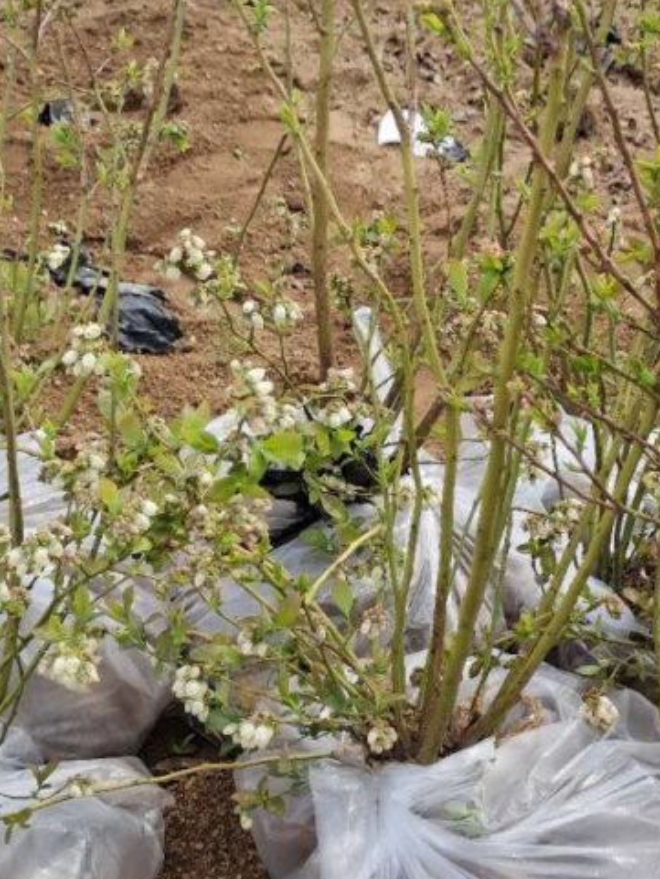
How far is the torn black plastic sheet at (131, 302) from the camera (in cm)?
319.3
